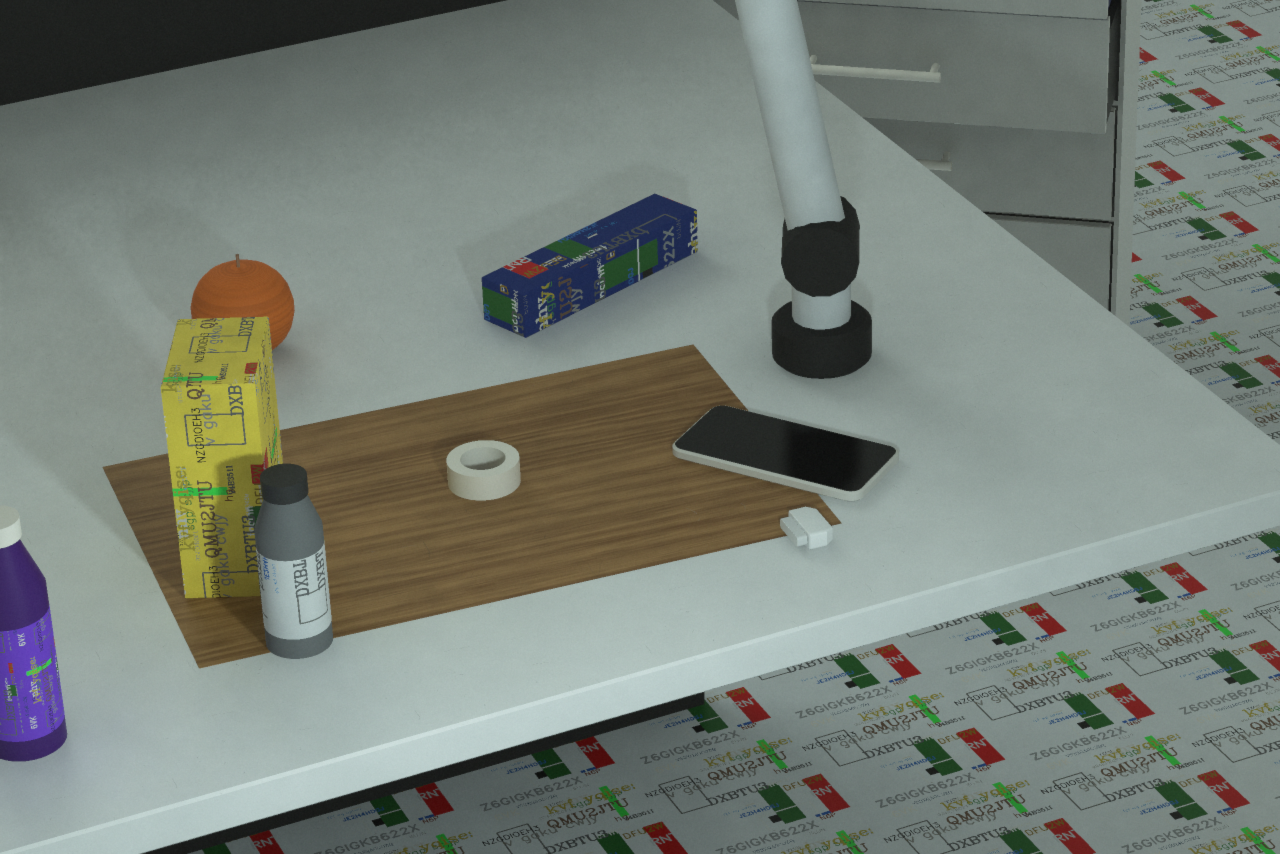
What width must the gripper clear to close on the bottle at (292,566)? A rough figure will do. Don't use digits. four centimetres
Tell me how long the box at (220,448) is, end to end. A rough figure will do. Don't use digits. nineteen centimetres
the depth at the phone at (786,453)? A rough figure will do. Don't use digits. two hundred forty-eight centimetres
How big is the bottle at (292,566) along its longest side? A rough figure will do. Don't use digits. thirteen centimetres
